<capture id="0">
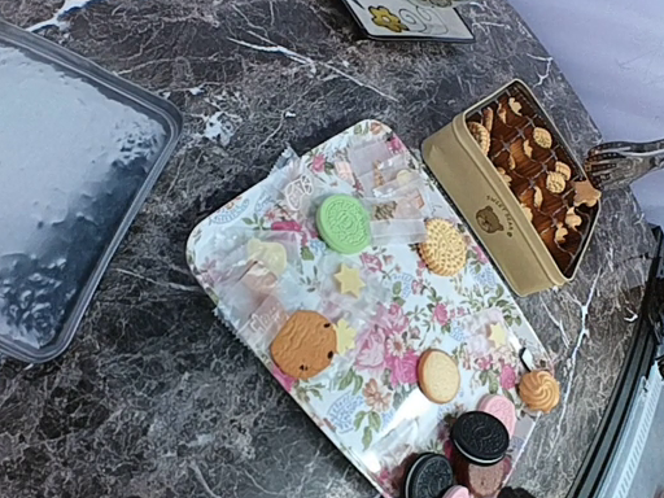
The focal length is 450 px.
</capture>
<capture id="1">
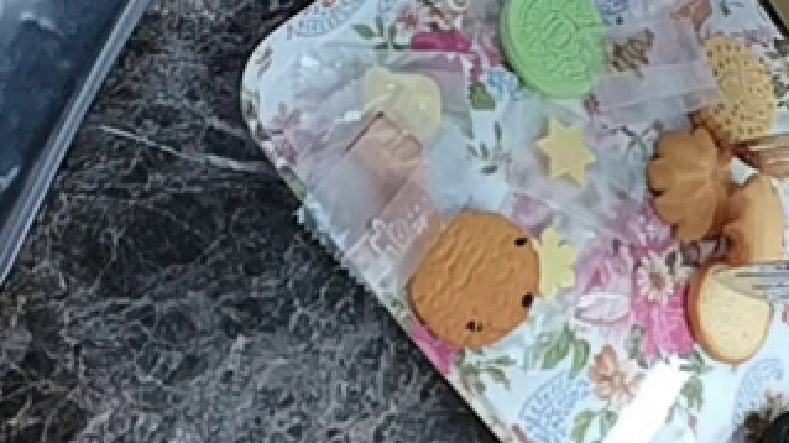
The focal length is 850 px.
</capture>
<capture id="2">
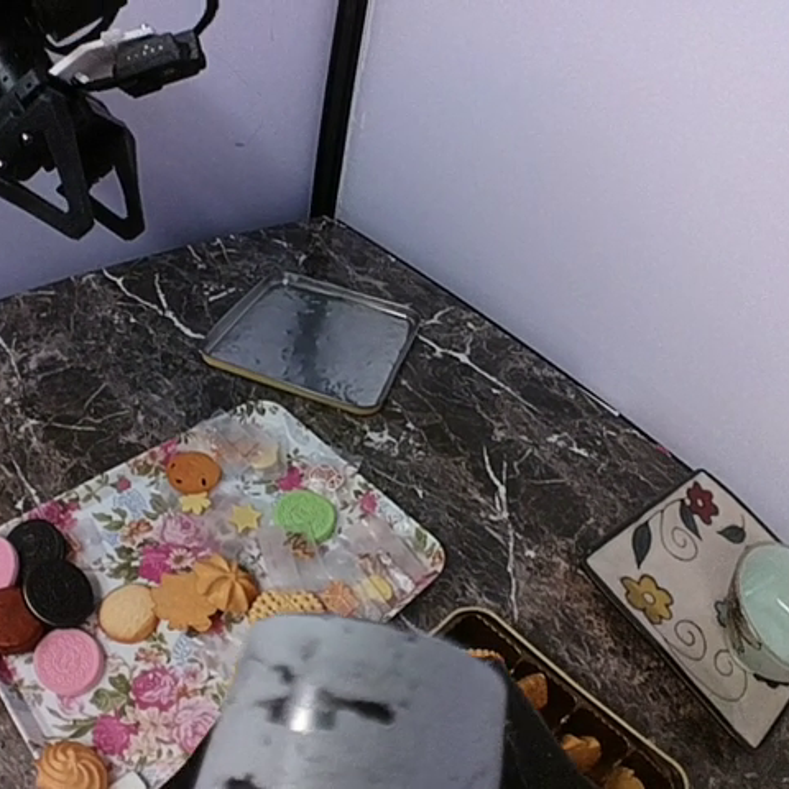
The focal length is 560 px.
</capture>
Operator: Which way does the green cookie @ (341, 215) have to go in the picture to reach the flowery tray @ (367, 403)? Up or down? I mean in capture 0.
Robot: Down.
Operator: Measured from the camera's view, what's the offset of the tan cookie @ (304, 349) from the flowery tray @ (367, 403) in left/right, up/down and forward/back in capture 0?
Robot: Left: 4.1 cm; up: 4.0 cm; back: 2.1 cm.
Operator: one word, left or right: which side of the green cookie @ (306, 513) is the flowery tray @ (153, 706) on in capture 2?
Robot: Left.
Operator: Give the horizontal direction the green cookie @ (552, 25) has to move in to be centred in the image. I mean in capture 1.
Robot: Left.
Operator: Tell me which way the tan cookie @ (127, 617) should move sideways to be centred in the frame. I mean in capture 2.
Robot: Right.
